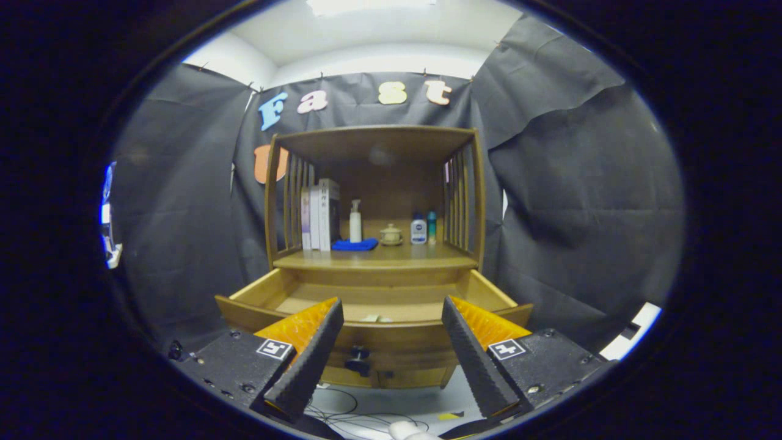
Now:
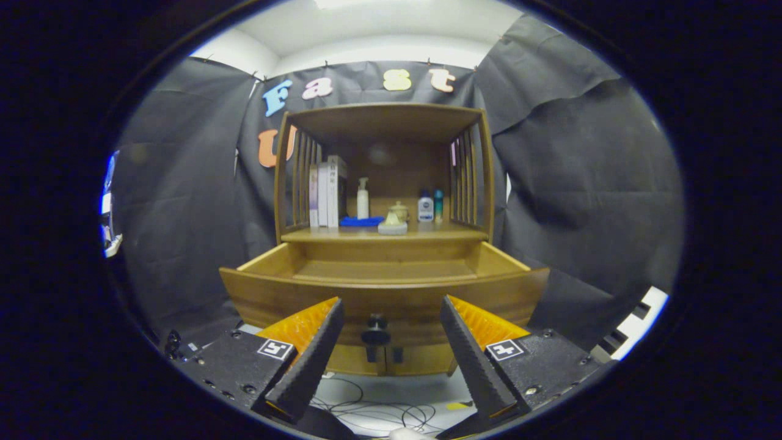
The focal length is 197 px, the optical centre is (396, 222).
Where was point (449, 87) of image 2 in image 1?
[445, 99]
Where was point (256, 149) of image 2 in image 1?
[252, 164]
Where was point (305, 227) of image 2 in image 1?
[297, 250]
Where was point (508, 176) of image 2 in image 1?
[505, 192]
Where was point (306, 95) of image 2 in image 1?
[302, 109]
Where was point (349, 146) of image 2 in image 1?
[342, 167]
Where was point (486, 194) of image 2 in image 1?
[478, 217]
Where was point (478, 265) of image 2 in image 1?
[468, 291]
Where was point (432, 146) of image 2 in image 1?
[426, 166]
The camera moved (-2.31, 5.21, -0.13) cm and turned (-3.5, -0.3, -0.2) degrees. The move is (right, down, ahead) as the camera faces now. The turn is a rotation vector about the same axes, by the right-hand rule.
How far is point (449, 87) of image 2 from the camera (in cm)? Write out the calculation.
Same point in image 1: (445, 99)
Lens distortion: too large to triangulate
Estimated depth ≈ 101.2 cm
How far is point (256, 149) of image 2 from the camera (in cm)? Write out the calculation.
Same point in image 1: (252, 164)
Lens distortion: too large to triangulate
Estimated depth ≈ 100.7 cm
